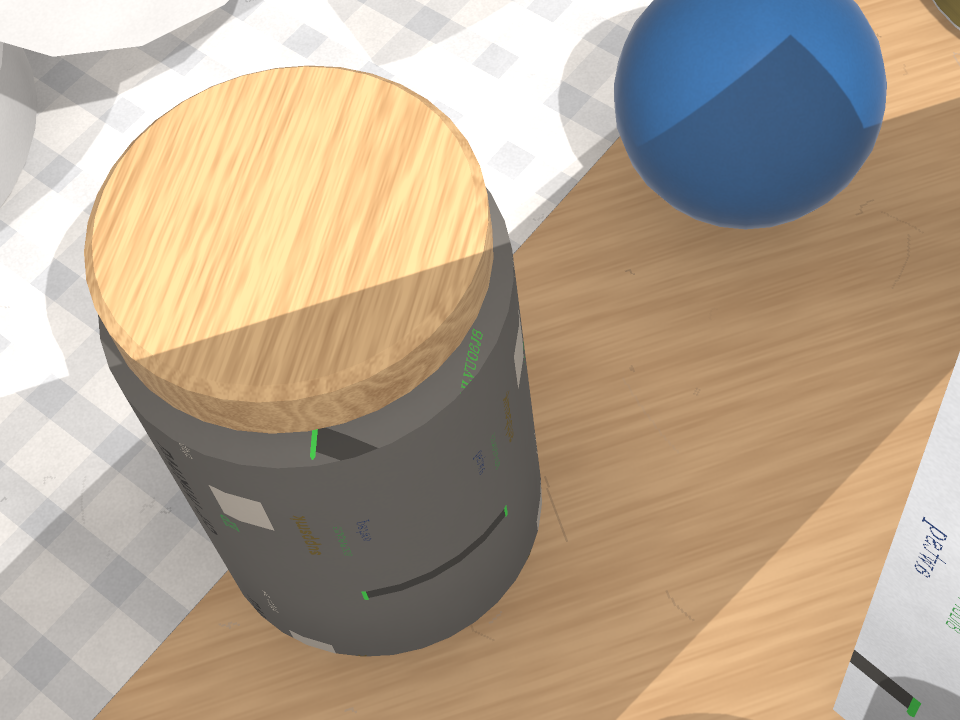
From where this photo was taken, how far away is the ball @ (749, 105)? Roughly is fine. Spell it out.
Three hundred fifty-three millimetres
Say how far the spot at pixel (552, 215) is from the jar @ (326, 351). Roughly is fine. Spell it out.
One hundred seventy millimetres
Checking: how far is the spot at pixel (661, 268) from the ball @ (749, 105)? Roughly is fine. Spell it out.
Sixty-one millimetres
